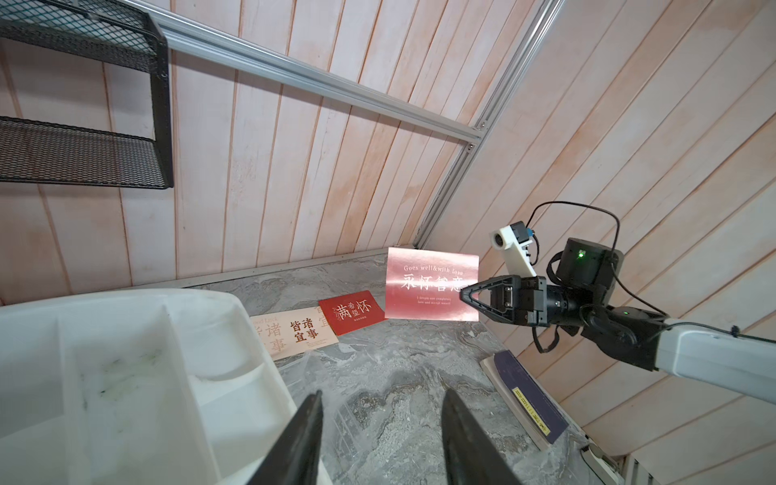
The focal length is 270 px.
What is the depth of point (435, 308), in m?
0.388
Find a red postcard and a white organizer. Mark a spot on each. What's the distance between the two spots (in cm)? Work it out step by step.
Red postcard: pixel (427, 277), depth ≈ 38.6 cm
White organizer: pixel (144, 393), depth ≈ 19.1 cm
Difference in the image plane ≈ 23.9 cm
Depth difference = 38.6 - 19.1 = 19.5 cm
Straight-line distance = √(difference in the image plane² + depth difference²) = √(23.9² + 19.5²) = 30.8 cm
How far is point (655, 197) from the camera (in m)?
0.548
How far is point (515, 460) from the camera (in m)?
0.490
